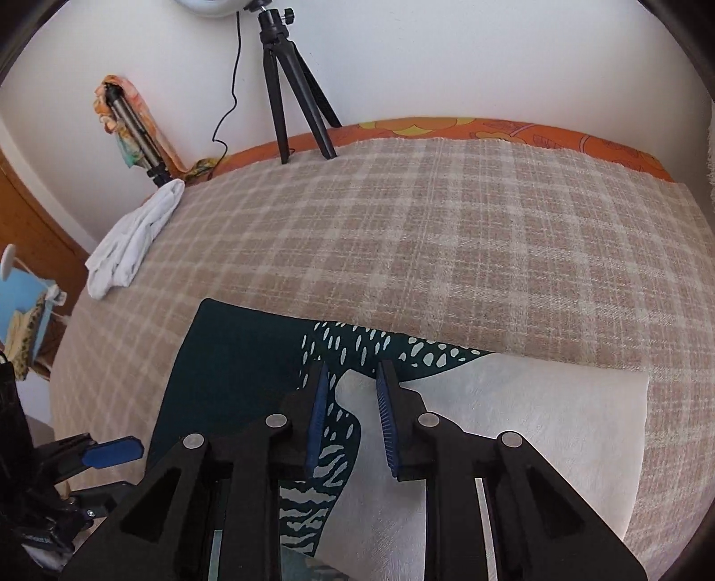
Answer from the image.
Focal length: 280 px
Between point (219, 192) and the black tripod near (302, 89), the one lying at greater depth is point (219, 192).
The distance from the camera to point (138, 372) is 8 inches.
From the lens, point (536, 312) is about 5 inches away.
In this image, the depth of point (361, 336) is roughly 5 inches.
As the crow flies, the black tripod near (302, 89) to point (456, 232) is 9 inches.
The z-distance from the camera to point (419, 311) is 6 inches.
